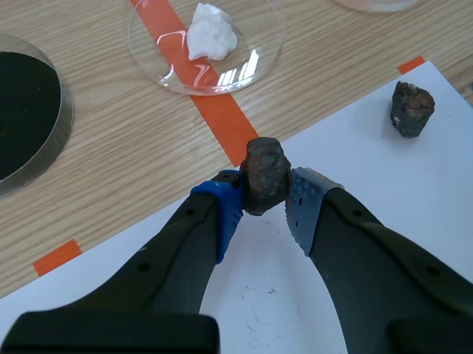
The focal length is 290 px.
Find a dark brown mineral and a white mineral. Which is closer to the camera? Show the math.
Dark brown mineral: pixel (264, 175), depth ≈ 12.0 cm
White mineral: pixel (210, 31), depth ≈ 15.4 cm
Compare the depths: 12.0 < 15.4
Closer: dark brown mineral
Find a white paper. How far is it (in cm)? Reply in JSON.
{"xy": [384, 191], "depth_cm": 14.8}
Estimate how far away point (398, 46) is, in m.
0.177
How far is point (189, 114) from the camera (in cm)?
15.4
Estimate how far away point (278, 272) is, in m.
0.133
